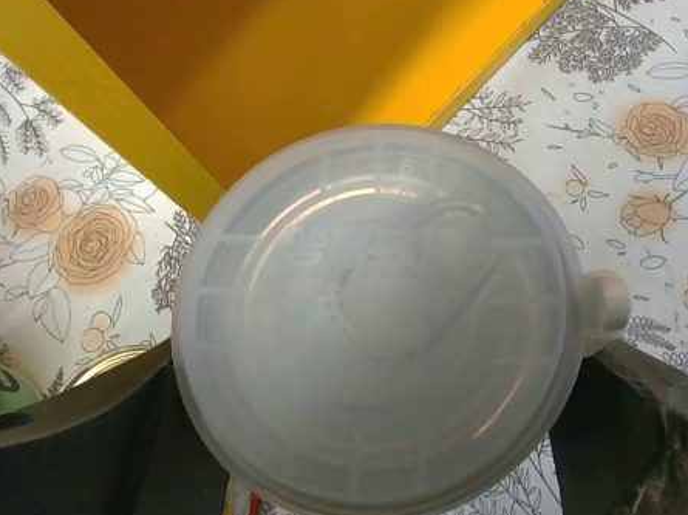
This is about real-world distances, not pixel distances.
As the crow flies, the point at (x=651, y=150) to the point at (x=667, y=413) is 19.3 cm.
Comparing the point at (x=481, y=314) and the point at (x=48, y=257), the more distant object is the point at (x=48, y=257).
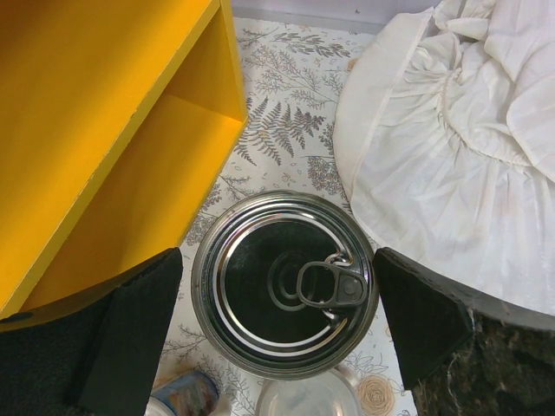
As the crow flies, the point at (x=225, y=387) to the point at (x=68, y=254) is 22.1 cm.
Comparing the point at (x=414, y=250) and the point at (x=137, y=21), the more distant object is the point at (x=414, y=250).
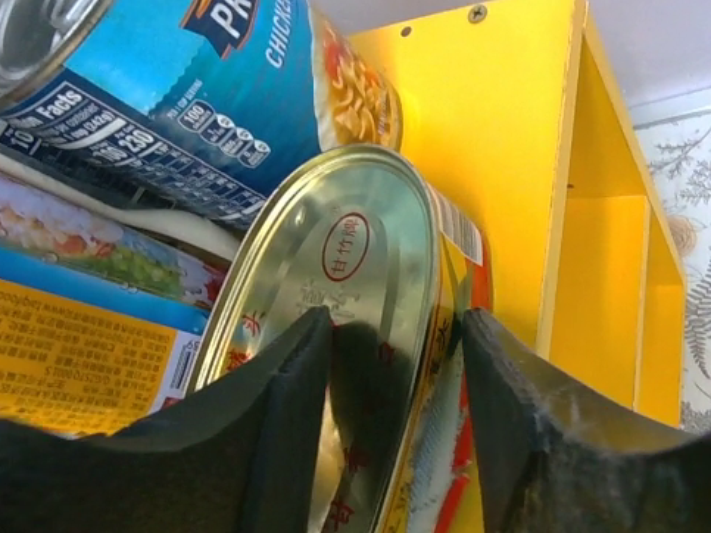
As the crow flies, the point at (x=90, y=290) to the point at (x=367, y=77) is 11.3 cm.
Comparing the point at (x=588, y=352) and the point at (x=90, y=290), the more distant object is the point at (x=588, y=352).
